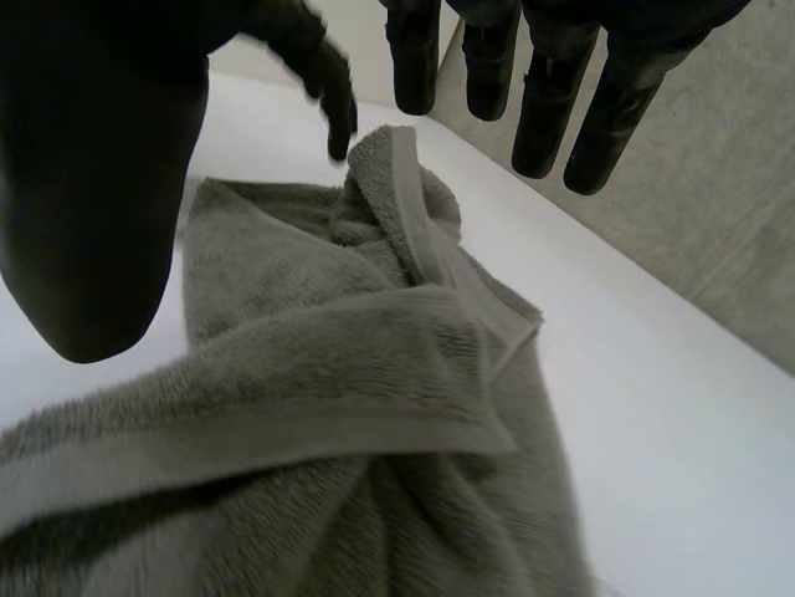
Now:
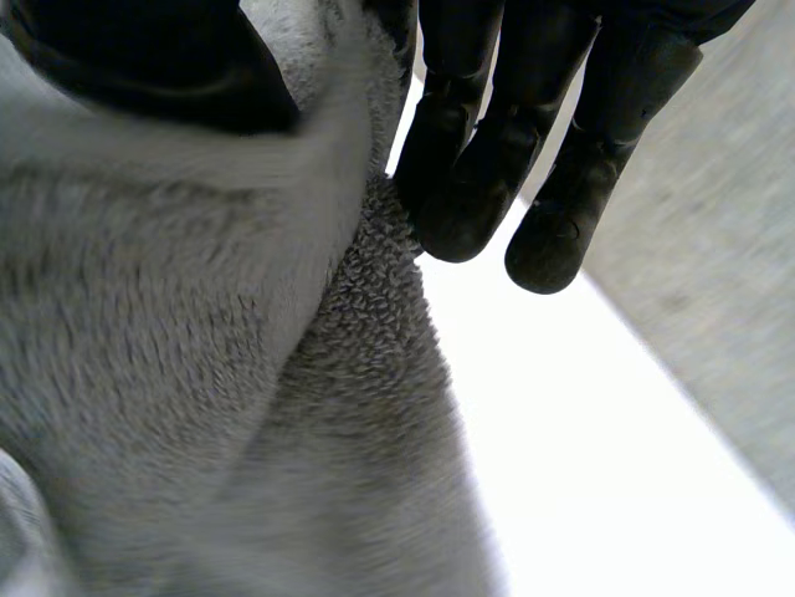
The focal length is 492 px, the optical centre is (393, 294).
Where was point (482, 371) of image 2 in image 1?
[751, 523]
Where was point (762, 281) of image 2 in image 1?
out of view
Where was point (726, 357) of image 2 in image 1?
out of view
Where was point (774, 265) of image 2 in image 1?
out of view
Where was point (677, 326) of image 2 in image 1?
out of view
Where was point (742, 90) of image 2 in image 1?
out of view
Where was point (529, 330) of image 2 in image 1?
[762, 445]
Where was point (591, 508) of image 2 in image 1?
out of view
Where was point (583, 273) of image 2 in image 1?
[761, 354]
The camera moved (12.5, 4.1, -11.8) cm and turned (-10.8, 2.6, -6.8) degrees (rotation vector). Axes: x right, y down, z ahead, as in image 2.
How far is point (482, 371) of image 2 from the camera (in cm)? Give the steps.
Match in image 1: (751, 523)
Lens distortion: small
With the camera's turn undone = (751, 523) rotated by (10.8, -2.6, 6.8) degrees = (673, 448)
Shift in x = 673 - 482 = 191 px
Pixels from centre = 673 - 393 = 280 px
Depth = (focal length · move right - pixels from centre · move ahead) / shift = (492 · 12.5 - 280 · (-11.8)) / 191 = (6150 - (-3304)) / 191 = 9454 / 191 = 49.5 cm
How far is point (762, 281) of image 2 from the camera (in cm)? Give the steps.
Match in image 1: out of view, so can't triangulate
Depth by eye ≈ 56.5 cm
